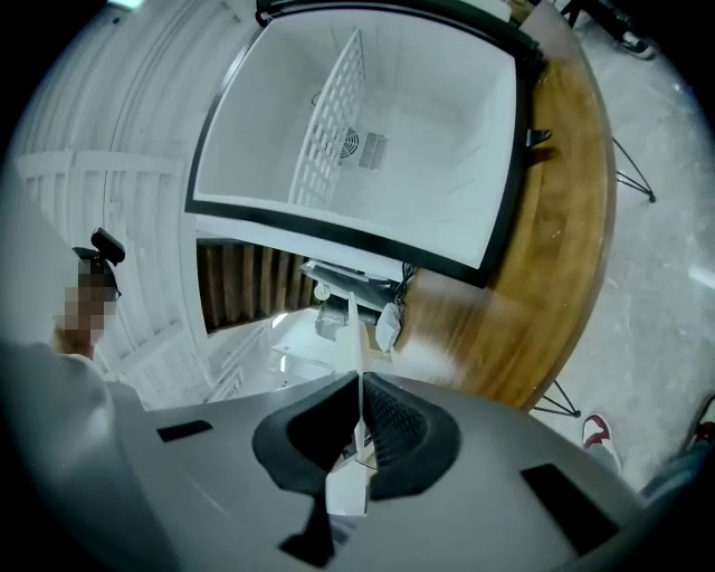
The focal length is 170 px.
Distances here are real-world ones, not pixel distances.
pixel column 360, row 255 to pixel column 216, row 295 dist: 2.46m.
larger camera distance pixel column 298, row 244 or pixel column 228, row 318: Pixel column 228, row 318.
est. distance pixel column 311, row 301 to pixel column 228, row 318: 1.83m.
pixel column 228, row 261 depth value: 2.25m.
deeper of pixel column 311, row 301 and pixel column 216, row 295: Pixel column 311, row 301.
